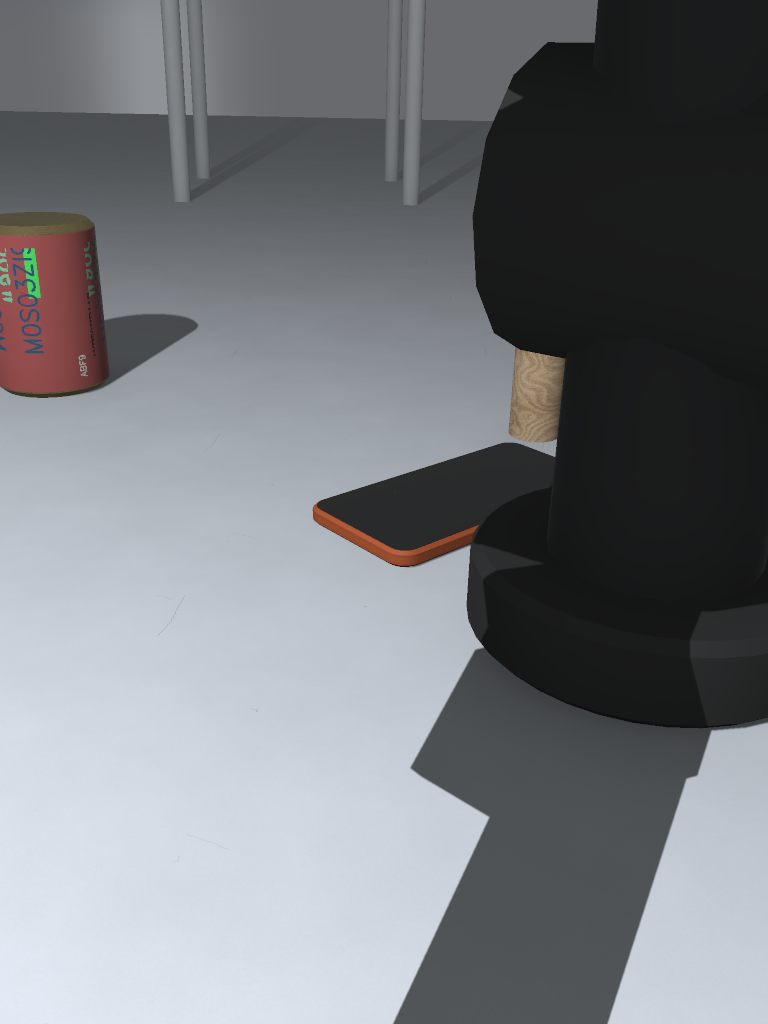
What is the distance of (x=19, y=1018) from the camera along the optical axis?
0.22m

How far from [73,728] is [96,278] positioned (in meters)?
0.39

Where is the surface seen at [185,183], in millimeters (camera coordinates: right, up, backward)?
(-324, 537, -1556)

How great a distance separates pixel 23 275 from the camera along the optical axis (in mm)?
594

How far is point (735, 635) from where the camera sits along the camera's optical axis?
314 millimetres

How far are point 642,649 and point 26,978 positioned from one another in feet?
0.66

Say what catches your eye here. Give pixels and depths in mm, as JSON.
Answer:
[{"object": "can", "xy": [50, 306], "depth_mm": 605}]

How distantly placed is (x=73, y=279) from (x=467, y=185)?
143.5cm

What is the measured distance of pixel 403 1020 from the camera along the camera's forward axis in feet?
0.73

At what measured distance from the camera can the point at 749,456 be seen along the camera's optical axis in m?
0.31

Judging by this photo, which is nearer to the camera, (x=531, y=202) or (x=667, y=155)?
(x=667, y=155)

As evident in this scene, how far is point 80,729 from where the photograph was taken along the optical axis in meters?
0.32

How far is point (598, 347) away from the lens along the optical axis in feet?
1.03

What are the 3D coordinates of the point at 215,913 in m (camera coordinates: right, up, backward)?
(-0.044, -0.105, -0.249)

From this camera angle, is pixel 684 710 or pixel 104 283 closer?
pixel 684 710

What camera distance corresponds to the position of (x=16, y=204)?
1495 mm

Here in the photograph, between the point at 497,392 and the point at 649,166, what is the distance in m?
0.39

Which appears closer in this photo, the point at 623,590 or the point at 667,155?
the point at 667,155
